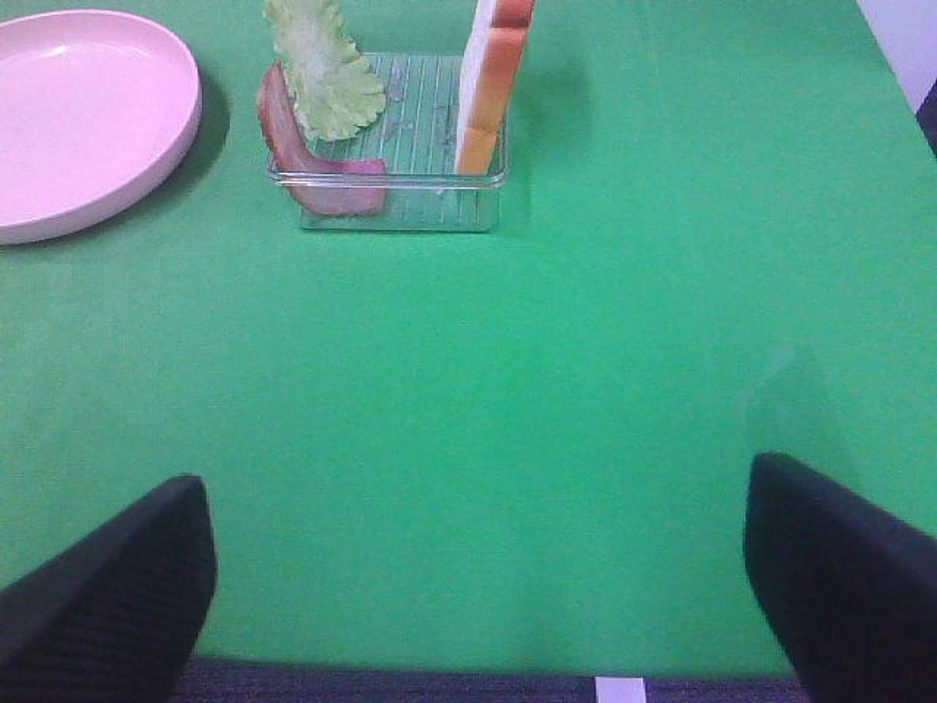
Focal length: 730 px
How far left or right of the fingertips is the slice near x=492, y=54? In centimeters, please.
About 1.8 centimeters to the right.
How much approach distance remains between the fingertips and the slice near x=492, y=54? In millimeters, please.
Around 283 millimeters to go.
